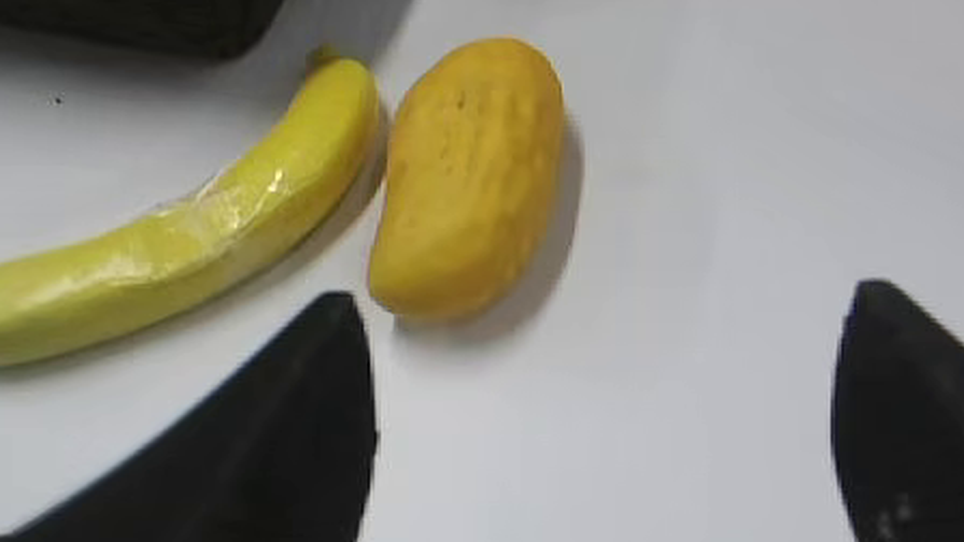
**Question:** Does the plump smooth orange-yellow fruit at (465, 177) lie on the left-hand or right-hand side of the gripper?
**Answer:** With the gripper as reference, the plump smooth orange-yellow fruit at (465, 177) sits to the left.

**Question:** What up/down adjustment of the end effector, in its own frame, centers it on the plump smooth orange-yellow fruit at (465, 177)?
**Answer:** The TCP, moving up or down in the tool frame to center on the plump smooth orange-yellow fruit at (465, 177), needs to go 0.079 m down.

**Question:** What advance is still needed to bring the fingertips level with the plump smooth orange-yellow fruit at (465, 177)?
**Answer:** Measured along the approach axis, the fingertips are short of the plump smooth orange-yellow fruit at (465, 177) by 0.219 m.

